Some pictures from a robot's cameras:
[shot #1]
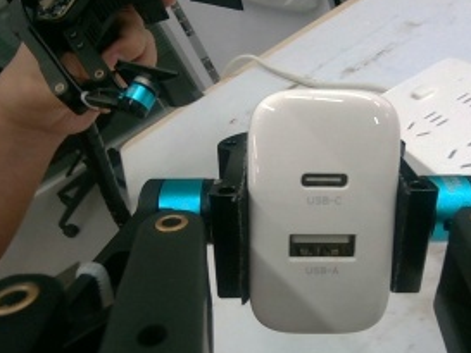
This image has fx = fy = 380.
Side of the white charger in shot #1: right.
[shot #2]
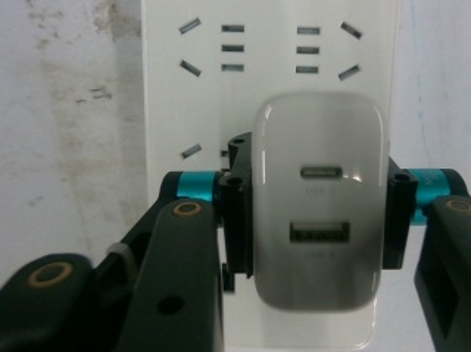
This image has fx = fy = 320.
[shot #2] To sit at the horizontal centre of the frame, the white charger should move left.
